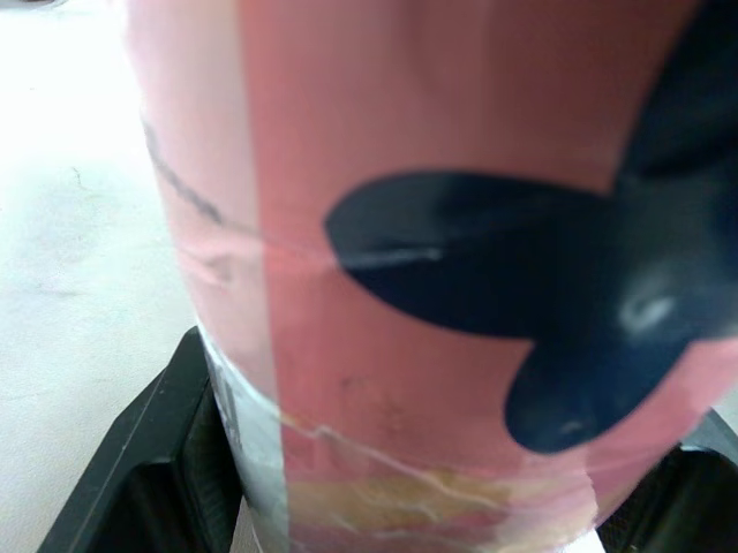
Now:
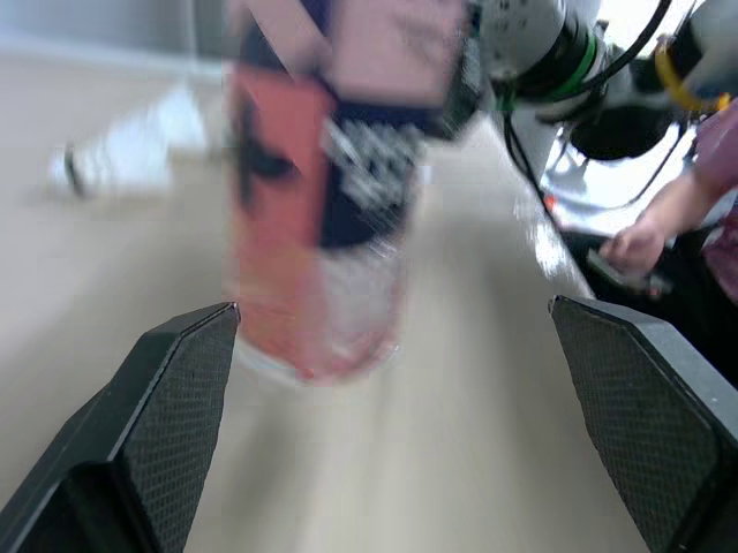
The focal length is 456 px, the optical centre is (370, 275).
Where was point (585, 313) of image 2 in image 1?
on the gripper
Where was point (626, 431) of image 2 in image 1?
on the gripper
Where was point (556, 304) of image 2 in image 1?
on the gripper
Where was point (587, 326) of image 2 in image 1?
on the gripper
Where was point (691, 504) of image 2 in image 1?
on the gripper
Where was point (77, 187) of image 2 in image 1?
out of view
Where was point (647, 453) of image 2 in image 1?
on the gripper
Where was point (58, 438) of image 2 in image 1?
on the gripper
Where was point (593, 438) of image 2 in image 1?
on the gripper
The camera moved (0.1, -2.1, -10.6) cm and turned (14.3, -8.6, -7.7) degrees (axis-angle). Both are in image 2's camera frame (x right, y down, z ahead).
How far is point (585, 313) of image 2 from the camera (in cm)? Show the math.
Match in image 1: it moves with the camera, so can't triangulate
Depth by eye ≈ 8.8 cm
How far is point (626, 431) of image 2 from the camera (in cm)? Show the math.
Match in image 1: it moves with the camera, so can't triangulate
Depth by eye ≈ 7.3 cm
